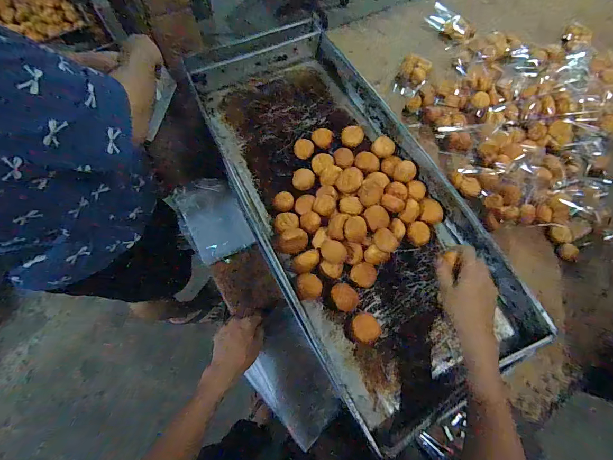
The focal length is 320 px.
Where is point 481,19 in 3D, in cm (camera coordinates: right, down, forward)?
(70.1, -84.4, 123.8)

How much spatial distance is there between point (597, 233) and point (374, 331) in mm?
635

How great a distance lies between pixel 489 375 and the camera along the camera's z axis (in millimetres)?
429

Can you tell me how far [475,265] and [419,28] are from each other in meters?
0.99

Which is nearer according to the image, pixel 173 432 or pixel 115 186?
pixel 173 432

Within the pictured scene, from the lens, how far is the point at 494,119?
90.0 cm

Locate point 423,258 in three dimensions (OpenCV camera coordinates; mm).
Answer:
(236, 58, 639)

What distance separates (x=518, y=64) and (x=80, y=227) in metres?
1.27

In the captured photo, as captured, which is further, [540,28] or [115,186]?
[540,28]

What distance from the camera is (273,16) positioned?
2.42m

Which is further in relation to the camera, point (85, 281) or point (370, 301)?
point (85, 281)

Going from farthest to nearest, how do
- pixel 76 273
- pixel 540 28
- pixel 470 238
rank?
1. pixel 540 28
2. pixel 76 273
3. pixel 470 238

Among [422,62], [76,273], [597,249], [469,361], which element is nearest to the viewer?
[469,361]

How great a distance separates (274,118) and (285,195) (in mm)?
239

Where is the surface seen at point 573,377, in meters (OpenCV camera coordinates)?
(0.561, 0.310, 0.656)

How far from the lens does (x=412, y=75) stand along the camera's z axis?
38.92 inches

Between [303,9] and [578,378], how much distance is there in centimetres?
258.0

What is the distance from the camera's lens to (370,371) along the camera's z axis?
1.829ft

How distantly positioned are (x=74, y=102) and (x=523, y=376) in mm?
984

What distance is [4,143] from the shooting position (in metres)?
0.45

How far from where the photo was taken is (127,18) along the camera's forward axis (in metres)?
1.79

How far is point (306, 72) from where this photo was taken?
82.0 cm

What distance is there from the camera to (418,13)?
1.14 meters
